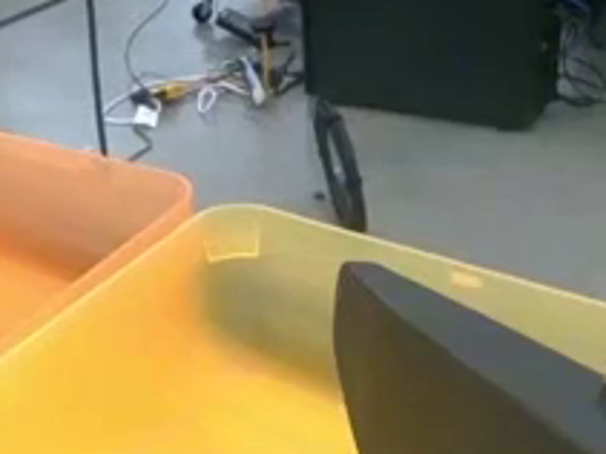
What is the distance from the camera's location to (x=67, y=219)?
1.273ft

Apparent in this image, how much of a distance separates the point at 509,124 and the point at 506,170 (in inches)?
7.94

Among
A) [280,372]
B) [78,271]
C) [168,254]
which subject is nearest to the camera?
[168,254]

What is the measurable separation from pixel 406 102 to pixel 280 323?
2253 millimetres

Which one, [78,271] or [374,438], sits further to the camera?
[78,271]

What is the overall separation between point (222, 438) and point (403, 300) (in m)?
0.248

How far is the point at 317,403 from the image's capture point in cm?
35.1

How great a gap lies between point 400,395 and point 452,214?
2.097 meters

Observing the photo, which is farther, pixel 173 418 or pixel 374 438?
pixel 173 418

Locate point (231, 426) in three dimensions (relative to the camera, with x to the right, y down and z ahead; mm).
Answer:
(-27, 70, 340)

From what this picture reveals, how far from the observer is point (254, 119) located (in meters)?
2.645

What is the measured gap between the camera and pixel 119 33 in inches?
132.01

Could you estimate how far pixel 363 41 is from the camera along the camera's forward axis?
2533 millimetres

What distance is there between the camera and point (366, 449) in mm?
105

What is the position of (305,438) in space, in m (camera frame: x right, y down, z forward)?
(-0.001, 0.072, 0.336)

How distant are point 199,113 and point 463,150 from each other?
0.740 meters

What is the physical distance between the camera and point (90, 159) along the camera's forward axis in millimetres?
365

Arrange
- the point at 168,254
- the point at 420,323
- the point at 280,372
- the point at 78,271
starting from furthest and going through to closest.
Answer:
the point at 78,271, the point at 280,372, the point at 168,254, the point at 420,323

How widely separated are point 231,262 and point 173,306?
0.089ft

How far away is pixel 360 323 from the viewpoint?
4.14 inches

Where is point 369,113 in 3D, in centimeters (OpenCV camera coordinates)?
(16.5, -30.9, 262.9)

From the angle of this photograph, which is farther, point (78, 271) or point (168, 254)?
point (78, 271)

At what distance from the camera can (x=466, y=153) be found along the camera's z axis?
7.952 feet
